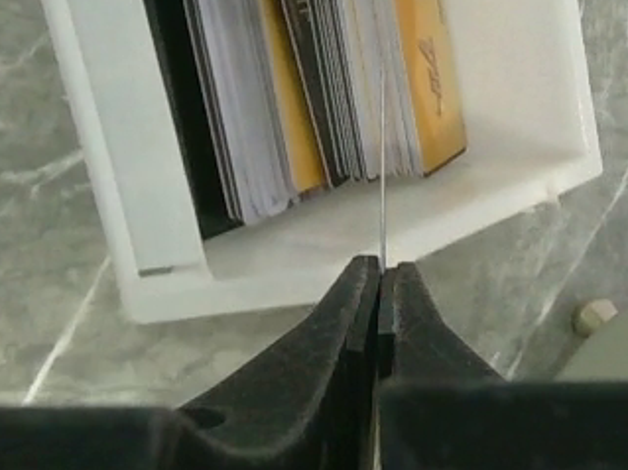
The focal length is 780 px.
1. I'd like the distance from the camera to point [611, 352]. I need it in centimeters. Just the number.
36.7
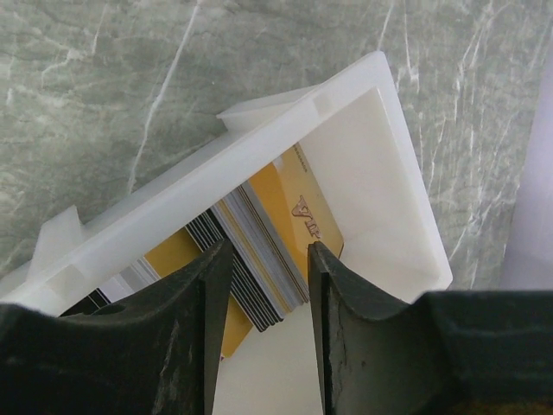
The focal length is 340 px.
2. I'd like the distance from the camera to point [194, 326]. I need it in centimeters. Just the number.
8.7
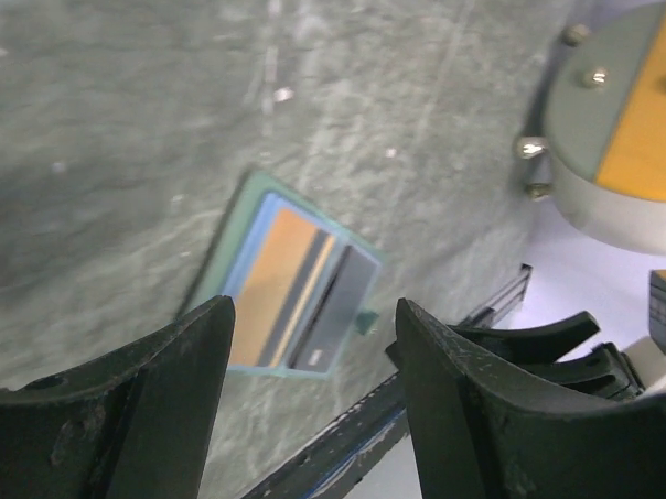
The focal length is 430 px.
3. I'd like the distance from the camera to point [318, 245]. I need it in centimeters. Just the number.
27.0
